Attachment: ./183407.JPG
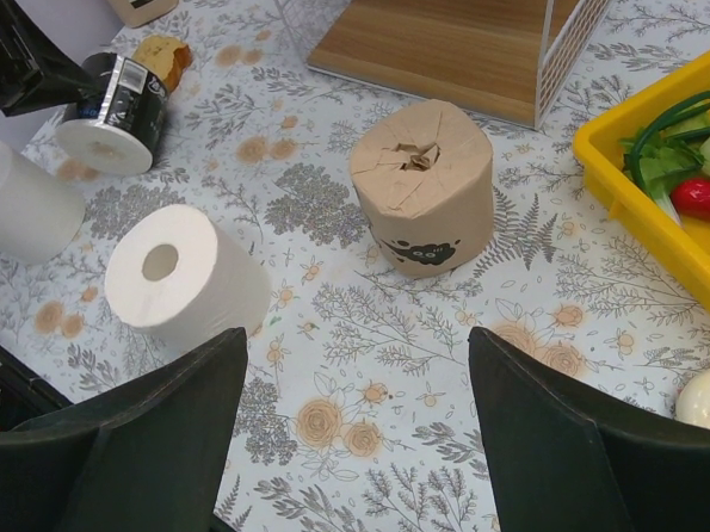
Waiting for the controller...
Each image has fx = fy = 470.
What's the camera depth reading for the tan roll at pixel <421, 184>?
About 0.340 meters
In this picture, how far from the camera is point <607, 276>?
About 0.382 meters
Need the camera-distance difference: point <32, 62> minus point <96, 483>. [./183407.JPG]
About 0.362 meters
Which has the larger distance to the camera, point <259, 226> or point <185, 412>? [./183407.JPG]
Point <259, 226>
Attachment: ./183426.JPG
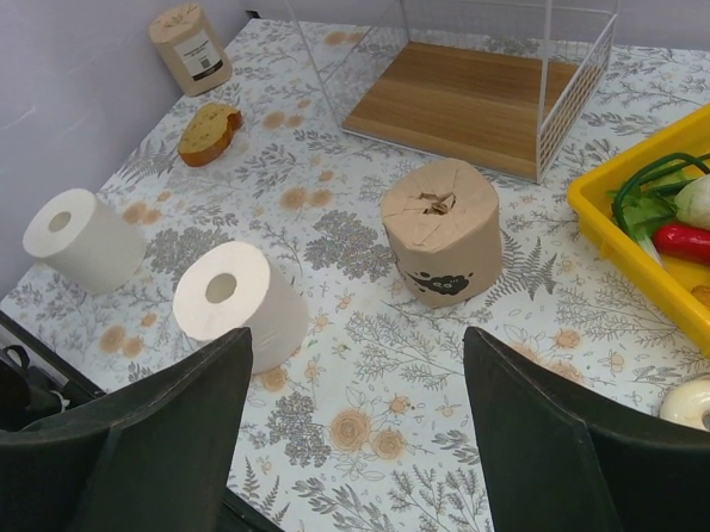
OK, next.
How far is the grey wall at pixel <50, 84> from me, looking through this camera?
About 0.727 meters
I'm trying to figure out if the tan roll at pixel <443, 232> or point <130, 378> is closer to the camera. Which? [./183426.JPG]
The tan roll at pixel <443, 232>
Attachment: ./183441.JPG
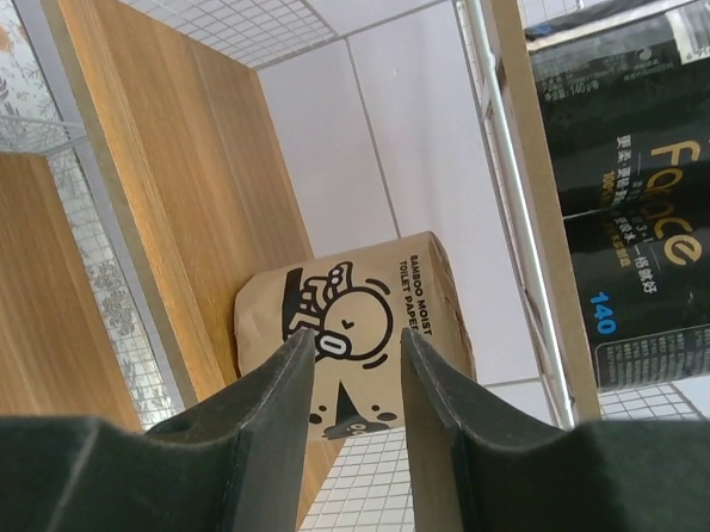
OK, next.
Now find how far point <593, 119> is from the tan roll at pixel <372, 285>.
About 0.121 meters
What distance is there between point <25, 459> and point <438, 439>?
About 0.056 meters
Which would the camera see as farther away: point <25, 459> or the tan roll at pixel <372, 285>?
The tan roll at pixel <372, 285>
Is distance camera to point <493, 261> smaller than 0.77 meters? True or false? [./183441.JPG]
True
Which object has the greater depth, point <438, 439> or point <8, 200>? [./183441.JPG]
Point <8, 200>
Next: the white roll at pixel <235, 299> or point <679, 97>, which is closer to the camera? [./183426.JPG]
The white roll at pixel <235, 299>
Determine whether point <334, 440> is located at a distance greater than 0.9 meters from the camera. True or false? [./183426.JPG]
False
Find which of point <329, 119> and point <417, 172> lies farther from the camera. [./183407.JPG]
Point <329, 119>
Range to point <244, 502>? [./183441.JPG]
About 0.060 meters
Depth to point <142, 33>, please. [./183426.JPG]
About 0.821 meters
